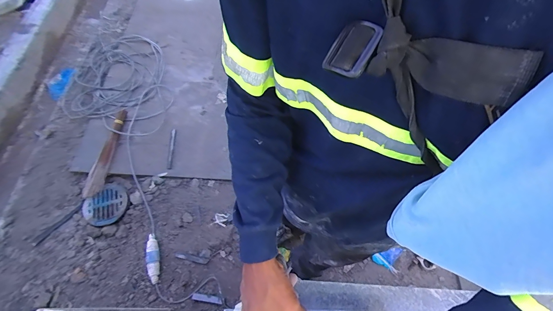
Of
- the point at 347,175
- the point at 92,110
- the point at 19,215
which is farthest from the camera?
the point at 92,110

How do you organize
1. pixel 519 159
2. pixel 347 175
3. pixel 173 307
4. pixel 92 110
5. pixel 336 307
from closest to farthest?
1. pixel 519 159
2. pixel 347 175
3. pixel 336 307
4. pixel 173 307
5. pixel 92 110

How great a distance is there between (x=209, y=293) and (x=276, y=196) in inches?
36.54

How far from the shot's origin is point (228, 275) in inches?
46.63

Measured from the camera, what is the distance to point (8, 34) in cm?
145.6

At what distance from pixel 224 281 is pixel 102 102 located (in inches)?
40.60

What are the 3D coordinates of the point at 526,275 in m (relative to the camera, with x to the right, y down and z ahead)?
(0.151, 0.072, 0.175)

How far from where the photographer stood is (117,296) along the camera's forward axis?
1112mm

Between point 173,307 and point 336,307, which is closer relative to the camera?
point 336,307

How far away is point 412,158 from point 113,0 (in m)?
2.061

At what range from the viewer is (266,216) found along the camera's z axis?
1.244 ft

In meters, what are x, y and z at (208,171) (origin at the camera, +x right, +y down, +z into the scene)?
(-0.319, 0.076, 1.359)

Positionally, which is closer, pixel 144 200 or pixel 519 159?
pixel 519 159

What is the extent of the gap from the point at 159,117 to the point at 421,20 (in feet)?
4.829

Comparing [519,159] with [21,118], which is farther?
[21,118]

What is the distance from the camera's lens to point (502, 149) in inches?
6.46

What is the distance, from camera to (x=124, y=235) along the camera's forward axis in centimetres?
123.3

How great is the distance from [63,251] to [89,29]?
1235mm

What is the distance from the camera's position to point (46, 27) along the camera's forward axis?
5.361 feet

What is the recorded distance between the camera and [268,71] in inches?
12.61

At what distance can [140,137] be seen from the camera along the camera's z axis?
138.4 cm

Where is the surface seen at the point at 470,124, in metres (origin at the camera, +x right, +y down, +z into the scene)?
(0.127, -0.020, 0.189)

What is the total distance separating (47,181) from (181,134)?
611 millimetres
